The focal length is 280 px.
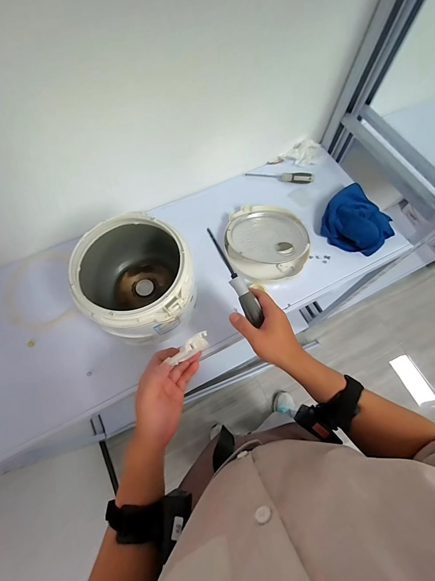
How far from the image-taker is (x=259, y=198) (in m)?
0.782

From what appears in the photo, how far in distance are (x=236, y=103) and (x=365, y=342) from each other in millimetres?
1528

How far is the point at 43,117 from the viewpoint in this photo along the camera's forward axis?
624 mm

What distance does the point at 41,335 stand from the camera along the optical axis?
65.6 centimetres

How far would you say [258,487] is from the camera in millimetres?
298

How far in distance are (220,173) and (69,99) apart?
41.3 centimetres

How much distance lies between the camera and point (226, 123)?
762mm

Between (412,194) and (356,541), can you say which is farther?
(412,194)

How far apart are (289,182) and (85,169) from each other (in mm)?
547

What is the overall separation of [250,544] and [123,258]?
0.480m

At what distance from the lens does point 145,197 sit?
81.6 centimetres

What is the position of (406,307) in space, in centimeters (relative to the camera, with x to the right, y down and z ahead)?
(113.4, 10.4, 165.6)

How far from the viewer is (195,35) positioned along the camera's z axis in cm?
64.1

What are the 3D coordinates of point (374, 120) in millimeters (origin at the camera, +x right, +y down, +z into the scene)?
(436, -470, 763)

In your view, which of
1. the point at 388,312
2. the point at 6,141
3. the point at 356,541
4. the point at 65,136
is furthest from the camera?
the point at 388,312

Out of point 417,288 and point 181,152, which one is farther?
point 417,288

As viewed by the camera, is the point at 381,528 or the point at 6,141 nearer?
the point at 381,528

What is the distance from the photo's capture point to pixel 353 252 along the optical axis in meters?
0.695

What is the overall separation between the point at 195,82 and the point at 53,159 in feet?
1.317

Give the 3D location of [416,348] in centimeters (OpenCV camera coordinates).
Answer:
(117.5, 34.2, 162.9)

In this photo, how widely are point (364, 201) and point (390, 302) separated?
1202 mm

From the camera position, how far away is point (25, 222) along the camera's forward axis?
0.633 meters

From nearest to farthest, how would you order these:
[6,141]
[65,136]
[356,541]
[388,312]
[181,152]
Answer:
[356,541], [6,141], [65,136], [181,152], [388,312]
